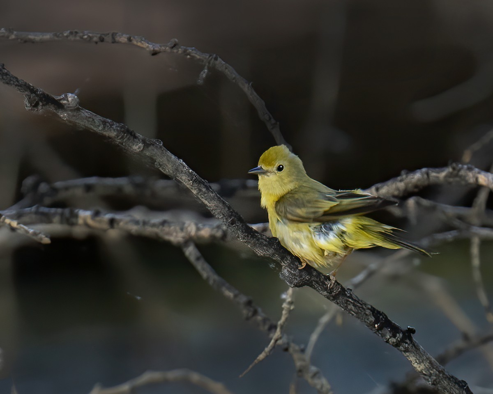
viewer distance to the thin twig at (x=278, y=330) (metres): 0.44
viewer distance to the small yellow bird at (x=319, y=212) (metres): 0.39
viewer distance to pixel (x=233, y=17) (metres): 0.44
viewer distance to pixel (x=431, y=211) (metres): 0.50
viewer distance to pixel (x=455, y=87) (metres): 0.49
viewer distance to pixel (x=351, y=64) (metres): 0.47
